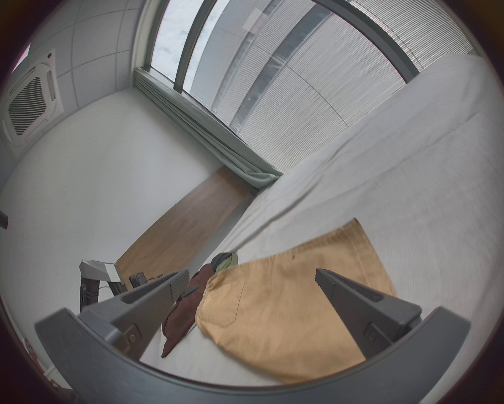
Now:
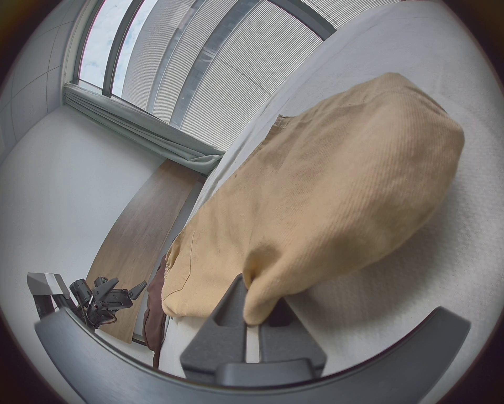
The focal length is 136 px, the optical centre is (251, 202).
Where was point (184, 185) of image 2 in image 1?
[236, 194]
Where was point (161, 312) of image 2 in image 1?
[191, 319]
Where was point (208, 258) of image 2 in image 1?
[254, 325]
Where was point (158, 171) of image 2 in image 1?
[215, 175]
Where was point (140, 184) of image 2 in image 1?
[195, 183]
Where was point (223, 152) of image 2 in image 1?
[280, 173]
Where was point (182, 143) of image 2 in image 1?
[242, 155]
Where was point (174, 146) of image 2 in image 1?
[235, 156]
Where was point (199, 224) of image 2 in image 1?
[250, 282]
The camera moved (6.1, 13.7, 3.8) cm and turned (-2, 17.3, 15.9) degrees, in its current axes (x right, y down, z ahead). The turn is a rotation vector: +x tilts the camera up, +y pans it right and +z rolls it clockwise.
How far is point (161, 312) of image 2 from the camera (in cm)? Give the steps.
In image 1: (191, 319)
Lens distortion: too large to triangulate
Depth ≈ 28.0 cm
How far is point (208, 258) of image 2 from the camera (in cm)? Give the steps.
In image 1: (254, 325)
Lens distortion: too large to triangulate
Depth ≈ 16.5 cm
